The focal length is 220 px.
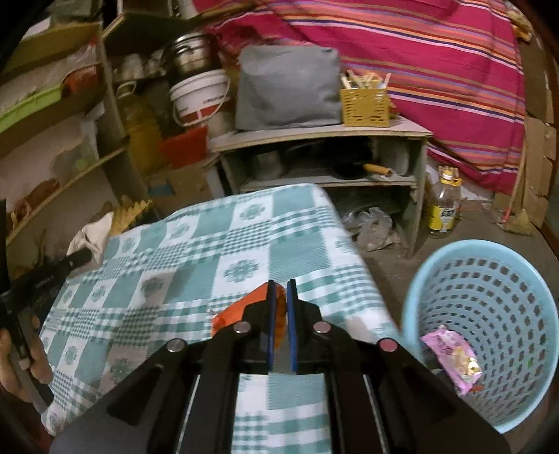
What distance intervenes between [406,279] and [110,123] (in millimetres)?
1368

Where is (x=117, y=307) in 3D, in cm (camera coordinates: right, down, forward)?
(-27.2, 13.1, 26.6)

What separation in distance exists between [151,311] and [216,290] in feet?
0.36

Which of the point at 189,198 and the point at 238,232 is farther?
the point at 189,198

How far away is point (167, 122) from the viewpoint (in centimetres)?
90.5

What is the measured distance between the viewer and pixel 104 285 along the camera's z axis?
32.0cm

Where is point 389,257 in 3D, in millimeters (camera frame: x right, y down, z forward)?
(486, 124, 864)

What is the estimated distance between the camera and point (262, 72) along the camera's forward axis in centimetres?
62.4

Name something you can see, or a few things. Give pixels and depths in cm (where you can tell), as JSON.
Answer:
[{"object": "pale-blue perforated plastic basket", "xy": [489, 279]}, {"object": "orange crinkled wrapper", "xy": [234, 311], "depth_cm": 13.2}]

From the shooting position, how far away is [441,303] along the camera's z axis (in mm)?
255

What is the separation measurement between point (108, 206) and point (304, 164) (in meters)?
0.93

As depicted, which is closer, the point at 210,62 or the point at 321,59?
the point at 321,59

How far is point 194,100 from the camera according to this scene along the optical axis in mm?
772

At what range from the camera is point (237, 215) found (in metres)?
0.41

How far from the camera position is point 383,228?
2.793 ft

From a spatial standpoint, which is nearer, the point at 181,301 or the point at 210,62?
the point at 181,301

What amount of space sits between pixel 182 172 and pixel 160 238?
381 mm

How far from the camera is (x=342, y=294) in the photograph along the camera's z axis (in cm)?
22.0
